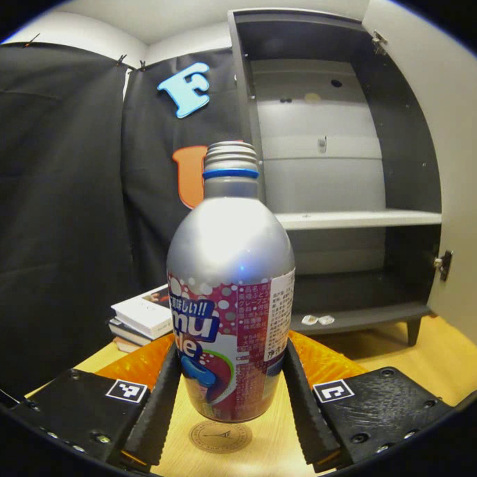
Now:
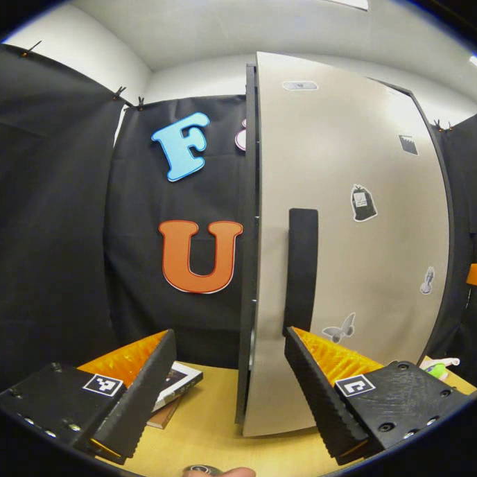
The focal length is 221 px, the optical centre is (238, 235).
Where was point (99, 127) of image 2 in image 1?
[107, 88]
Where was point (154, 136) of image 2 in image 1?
[160, 86]
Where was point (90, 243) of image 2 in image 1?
[109, 180]
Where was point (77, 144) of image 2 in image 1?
[89, 100]
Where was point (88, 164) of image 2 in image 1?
[101, 115]
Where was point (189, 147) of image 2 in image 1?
[193, 89]
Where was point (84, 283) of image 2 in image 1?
[104, 217]
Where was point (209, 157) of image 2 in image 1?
[212, 94]
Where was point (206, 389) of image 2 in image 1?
hidden
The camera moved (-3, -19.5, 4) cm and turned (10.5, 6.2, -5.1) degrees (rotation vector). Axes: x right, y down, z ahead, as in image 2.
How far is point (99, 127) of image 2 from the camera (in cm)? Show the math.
Same point in image 1: (107, 88)
Lens distortion: too large to triangulate
Depth by eye: about 69.8 cm
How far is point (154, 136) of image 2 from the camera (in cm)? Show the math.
Same point in image 1: (160, 86)
Lens distortion: too large to triangulate
Depth by eye: about 86.0 cm
